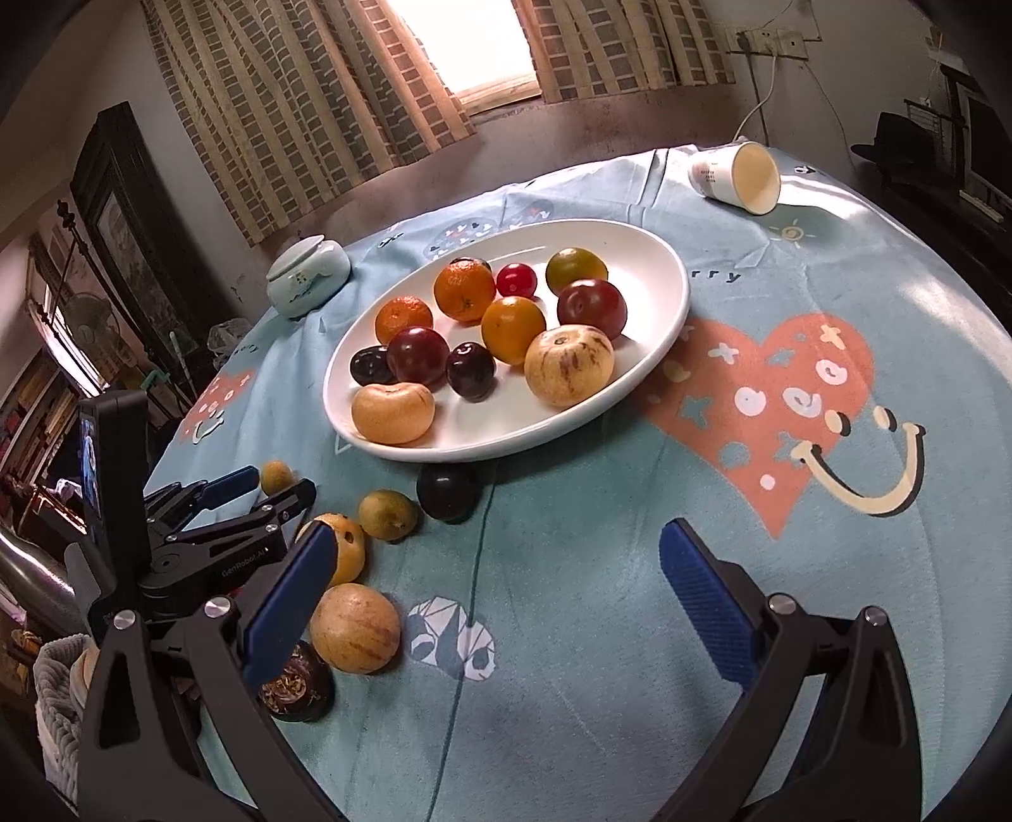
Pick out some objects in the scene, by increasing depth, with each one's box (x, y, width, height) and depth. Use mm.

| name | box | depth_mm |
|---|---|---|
| mangosteen | [259, 640, 76, 82] | 126 |
| green fruit | [358, 489, 61, 53] | 177 |
| dark purple plum | [416, 463, 66, 61] | 177 |
| orange tangerine | [481, 296, 65, 69] | 208 |
| dark purple plum | [447, 342, 49, 60] | 216 |
| white oval plate | [323, 219, 366, 244] | 232 |
| green fruit | [545, 248, 63, 48] | 239 |
| white paper cup | [689, 142, 92, 73] | 253 |
| dark purple plum | [350, 345, 48, 41] | 254 |
| orange tangerine | [433, 258, 64, 64] | 267 |
| red cherry tomato | [495, 263, 43, 35] | 271 |
| orange tangerine | [374, 296, 60, 49] | 276 |
| white ceramic jar | [267, 235, 84, 84] | 472 |

